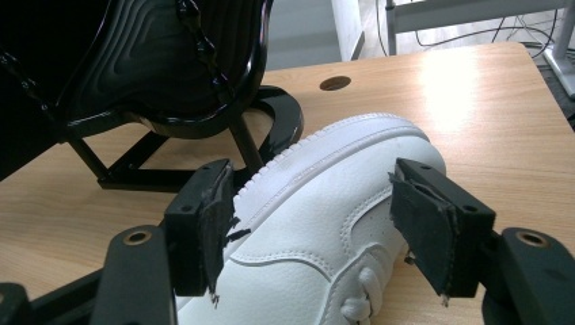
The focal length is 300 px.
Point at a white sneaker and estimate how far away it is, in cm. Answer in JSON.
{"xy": [305, 272], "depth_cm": 12.3}
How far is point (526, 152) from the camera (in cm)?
25.6
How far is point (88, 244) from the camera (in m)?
0.321
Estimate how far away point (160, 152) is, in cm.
43.9
